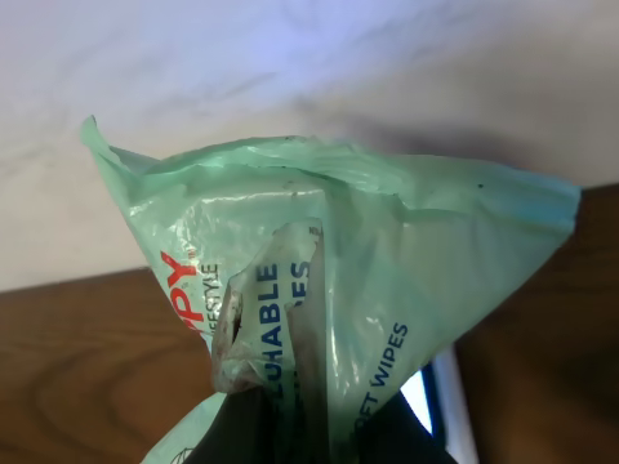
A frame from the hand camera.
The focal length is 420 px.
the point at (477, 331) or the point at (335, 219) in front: the point at (335, 219)
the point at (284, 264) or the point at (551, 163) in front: the point at (284, 264)
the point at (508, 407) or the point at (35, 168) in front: the point at (508, 407)
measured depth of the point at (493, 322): 23.5 cm
